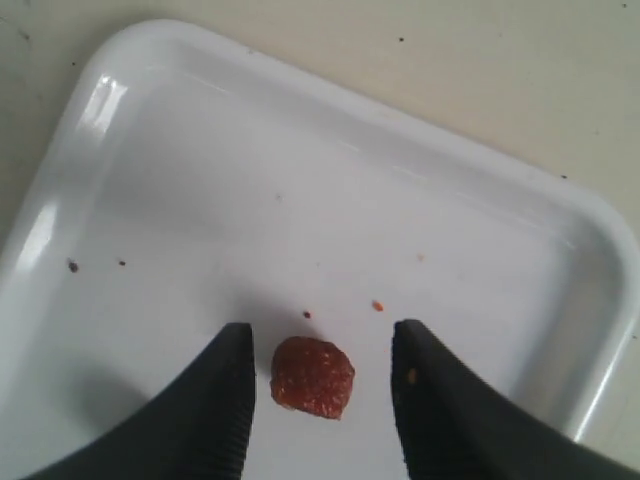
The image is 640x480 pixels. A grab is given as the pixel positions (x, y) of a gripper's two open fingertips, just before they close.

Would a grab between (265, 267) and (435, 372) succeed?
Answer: No

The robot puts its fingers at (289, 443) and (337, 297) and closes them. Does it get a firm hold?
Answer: Yes

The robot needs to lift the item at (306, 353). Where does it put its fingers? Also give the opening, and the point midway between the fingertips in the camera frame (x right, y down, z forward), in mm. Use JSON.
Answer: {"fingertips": [[302, 435], [326, 303]], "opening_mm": 43, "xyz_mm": [-1, 48, 162]}

